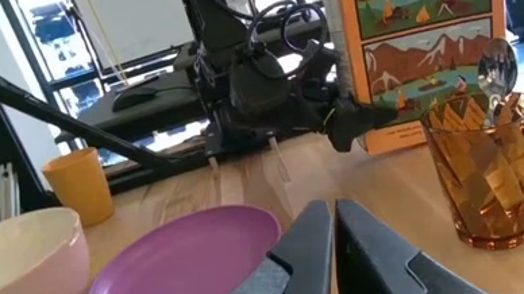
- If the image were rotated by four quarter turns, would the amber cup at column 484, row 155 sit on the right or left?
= right
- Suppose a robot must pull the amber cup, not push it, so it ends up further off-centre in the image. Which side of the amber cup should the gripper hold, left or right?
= right
